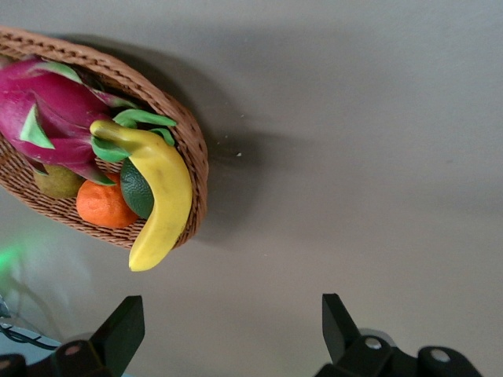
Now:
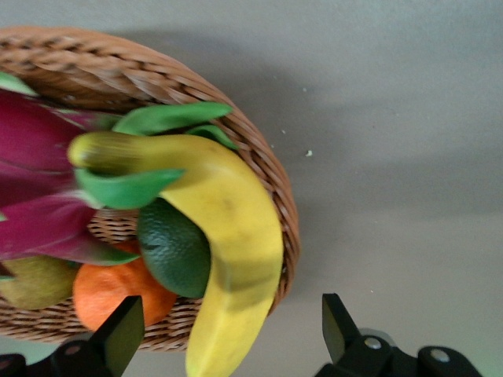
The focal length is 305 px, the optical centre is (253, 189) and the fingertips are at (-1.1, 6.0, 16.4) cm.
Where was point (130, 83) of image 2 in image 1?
[133, 91]
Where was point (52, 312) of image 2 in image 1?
[61, 203]
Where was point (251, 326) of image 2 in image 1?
[167, 241]
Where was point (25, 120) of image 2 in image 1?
[74, 95]
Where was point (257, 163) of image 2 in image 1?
[188, 155]
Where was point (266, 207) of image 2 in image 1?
[181, 179]
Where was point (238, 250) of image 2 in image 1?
[161, 197]
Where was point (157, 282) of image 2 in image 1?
[125, 203]
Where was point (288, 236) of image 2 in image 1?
[200, 200]
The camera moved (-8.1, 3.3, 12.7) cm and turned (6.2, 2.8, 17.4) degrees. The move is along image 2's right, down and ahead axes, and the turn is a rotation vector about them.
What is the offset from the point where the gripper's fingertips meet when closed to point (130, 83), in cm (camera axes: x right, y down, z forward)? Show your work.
In image 1: (133, 91)
Lens distortion: small
With the camera's turn undone = (133, 91) rotated by (-6.2, -2.8, -17.4) degrees = (99, 166)
Parallax in y = 166 − 83 = 83 px
Pixels from centre = 166 − 189 = -23 px
Depth = (focal length × move down − pixels from centre × move ahead) / parallax = (305 × 3.3 − (-23) × 12.7) / 83 = (1006.5 − (-292.1)) / 83 = 1298.6 / 83 = 15.6 cm
Right of the camera = (x − centre x) × depth / focal length = (130 − 253) × 15.6 / 305 = -6.3 cm
Down from the camera = (y − centre y) × depth / focal length = (83 − 189) × 15.6 / 305 = -5.4 cm
From the fingertips = (right, down, depth) − fingertips = (-6.3, -5.4, 15.6) − (-1.1, 6.0, 16.4) = (-5.2, -11.4, -0.8) cm
Between the fingers? no
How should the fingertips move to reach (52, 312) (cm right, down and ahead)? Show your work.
In image 1: (61, 203)
Lens distortion: small, but the parallax is too slight for a reliable depth
Estimated depth ≈ 27.0 cm
Right of the camera ≈ -18.0 cm
Down from the camera ≈ 11.1 cm
From the fingertips = (right, down, depth) − fingertips = (-18.0, 11.1, 27.0) − (-1.1, 6.0, 16.4) = (-16.9, 5.1, 10.6) cm
Between the fingers? no
